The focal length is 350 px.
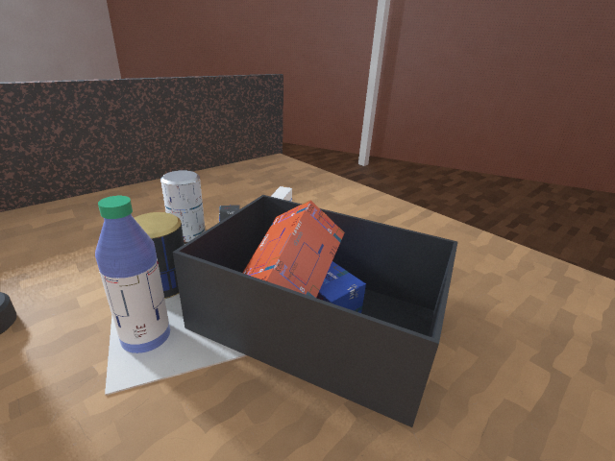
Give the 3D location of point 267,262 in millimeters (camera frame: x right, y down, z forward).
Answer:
(-45, 37, 401)

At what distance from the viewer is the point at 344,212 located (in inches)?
31.88

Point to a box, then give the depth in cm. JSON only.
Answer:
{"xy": [297, 250], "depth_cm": 40.5}

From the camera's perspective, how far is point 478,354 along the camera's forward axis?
45.5cm

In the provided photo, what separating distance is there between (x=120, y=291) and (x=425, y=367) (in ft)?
1.057

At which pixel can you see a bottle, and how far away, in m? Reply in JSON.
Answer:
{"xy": [131, 278], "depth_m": 0.378}

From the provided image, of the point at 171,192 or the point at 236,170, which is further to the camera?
the point at 236,170

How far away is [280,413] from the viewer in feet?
1.219

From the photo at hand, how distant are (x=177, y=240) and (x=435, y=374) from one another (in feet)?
1.242

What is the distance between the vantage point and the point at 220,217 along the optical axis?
65.9 cm

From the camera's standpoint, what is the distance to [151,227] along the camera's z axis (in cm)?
47.9

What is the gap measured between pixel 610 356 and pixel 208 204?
0.756m

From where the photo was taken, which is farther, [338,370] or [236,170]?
[236,170]

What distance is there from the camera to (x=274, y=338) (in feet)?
1.302

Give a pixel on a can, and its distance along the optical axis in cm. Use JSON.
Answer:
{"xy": [184, 201], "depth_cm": 61.8}

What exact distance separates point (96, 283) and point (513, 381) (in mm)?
594

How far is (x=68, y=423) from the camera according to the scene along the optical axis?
0.352 metres

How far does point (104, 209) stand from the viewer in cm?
35.2

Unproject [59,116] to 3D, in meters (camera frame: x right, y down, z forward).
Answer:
(-0.521, -0.239, 0.738)
